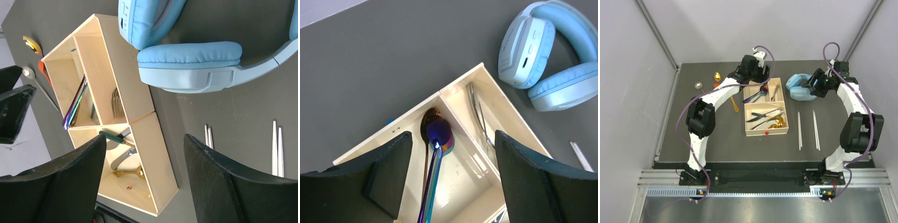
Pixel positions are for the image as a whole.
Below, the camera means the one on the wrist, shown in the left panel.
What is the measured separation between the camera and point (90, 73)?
0.326 m

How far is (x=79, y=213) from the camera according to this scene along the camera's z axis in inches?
3.58

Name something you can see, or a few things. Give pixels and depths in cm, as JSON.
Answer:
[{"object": "chopsticks", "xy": [207, 137], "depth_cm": 28.3}]

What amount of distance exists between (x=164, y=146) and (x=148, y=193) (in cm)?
10.7

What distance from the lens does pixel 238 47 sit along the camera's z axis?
178 millimetres

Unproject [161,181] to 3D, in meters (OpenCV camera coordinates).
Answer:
(0.023, 0.120, 0.322)

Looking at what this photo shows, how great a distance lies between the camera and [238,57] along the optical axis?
17.9cm

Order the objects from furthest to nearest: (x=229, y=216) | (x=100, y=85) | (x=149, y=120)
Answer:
(x=100, y=85) > (x=149, y=120) > (x=229, y=216)

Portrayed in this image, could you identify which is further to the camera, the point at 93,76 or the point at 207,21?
the point at 93,76

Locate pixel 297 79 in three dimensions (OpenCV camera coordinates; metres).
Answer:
(0.160, -0.036, 0.195)

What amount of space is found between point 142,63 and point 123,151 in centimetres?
26.5

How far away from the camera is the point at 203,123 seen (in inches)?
11.16

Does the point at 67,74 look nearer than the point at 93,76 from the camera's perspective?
No

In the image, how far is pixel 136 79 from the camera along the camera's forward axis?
0.304 meters

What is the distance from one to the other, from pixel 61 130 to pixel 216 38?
0.593 metres

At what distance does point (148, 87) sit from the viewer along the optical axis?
0.324 metres

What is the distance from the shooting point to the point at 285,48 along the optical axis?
0.161 m
